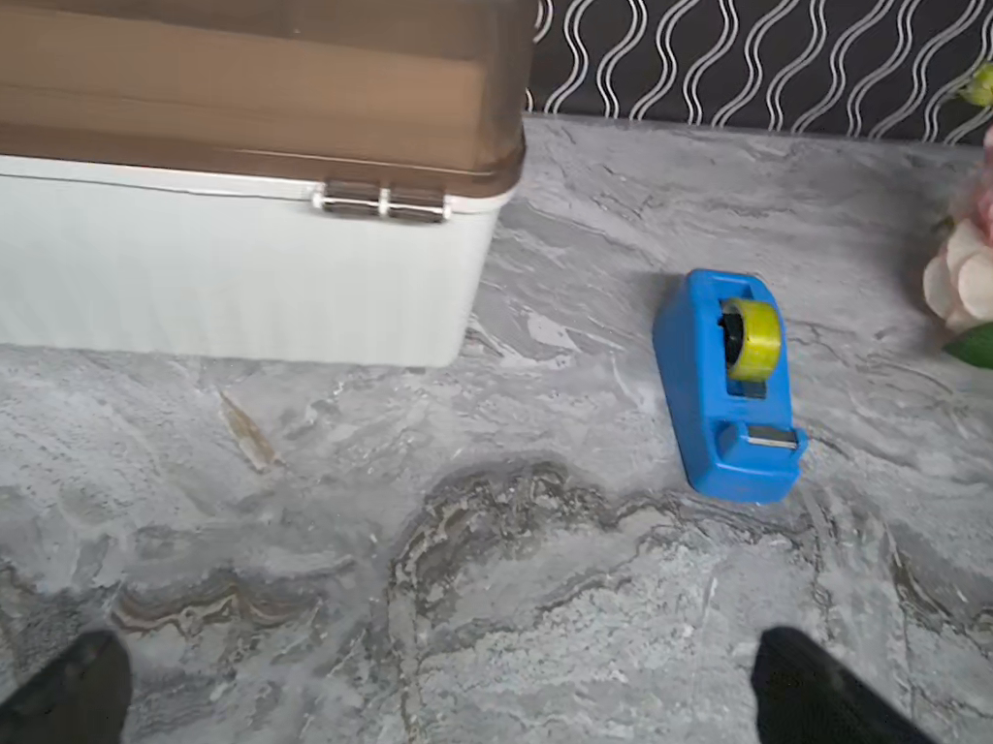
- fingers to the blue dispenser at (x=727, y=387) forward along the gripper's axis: 9 inches.
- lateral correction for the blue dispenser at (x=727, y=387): Right.
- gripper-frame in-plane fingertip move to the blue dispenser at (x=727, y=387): Right 6 inches, then down 4 inches.
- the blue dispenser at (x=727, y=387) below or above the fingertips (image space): Above.
